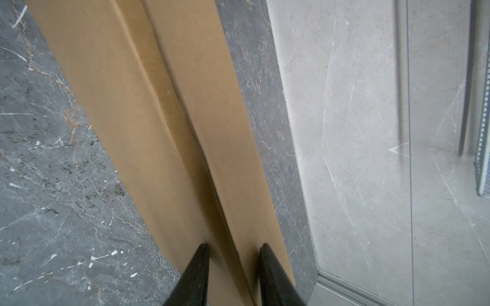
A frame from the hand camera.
Query: Do you know how far the fingertips are from the cardboard near 101,35?
[A] 12 cm [B] 7 cm
Result: A
